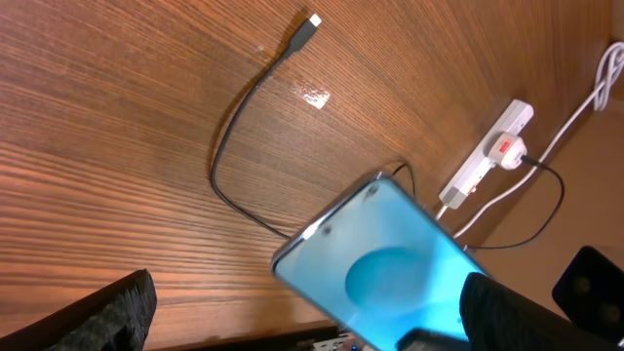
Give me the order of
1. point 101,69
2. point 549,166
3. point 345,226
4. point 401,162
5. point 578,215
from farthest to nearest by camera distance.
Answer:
point 549,166 > point 578,215 > point 401,162 > point 101,69 > point 345,226

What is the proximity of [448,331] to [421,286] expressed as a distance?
0.04 metres

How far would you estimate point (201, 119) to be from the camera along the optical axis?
248mm

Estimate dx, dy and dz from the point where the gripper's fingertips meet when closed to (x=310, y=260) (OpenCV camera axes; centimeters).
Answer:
(0.0, 0.3, 4.2)

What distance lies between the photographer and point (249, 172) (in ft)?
0.99

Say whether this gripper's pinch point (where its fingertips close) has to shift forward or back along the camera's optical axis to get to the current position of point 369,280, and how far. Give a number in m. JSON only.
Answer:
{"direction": "forward", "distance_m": 0.047}

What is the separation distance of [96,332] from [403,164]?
0.41 metres

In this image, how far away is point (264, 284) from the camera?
0.41m

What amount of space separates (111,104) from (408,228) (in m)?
0.20

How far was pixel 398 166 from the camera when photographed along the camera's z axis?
0.43m

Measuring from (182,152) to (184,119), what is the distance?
0.03 metres

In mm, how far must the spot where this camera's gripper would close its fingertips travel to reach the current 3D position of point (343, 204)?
42

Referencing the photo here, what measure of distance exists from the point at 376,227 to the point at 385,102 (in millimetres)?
249

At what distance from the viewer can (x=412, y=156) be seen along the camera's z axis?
0.44 m

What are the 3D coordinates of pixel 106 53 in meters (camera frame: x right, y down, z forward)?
(-0.127, -0.076, 0.193)

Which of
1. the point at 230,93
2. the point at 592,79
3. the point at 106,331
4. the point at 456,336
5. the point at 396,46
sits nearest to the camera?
the point at 106,331

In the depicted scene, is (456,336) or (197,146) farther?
(197,146)

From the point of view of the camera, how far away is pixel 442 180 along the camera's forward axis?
0.53m

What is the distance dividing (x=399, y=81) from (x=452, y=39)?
0.271 ft

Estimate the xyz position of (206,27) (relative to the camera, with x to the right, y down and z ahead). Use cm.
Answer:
(-7.3, -10.2, 21.5)

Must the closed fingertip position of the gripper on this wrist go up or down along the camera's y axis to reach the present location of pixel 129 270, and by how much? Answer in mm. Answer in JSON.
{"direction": "down", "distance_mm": 53}

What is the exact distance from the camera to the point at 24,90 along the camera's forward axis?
0.597 feet

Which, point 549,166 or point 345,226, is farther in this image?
point 549,166

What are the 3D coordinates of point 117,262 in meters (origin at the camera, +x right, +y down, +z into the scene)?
(-0.173, 0.077, 0.277)

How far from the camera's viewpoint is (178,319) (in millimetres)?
361

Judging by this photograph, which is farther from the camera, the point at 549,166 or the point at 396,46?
the point at 549,166

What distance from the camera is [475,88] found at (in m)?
0.43
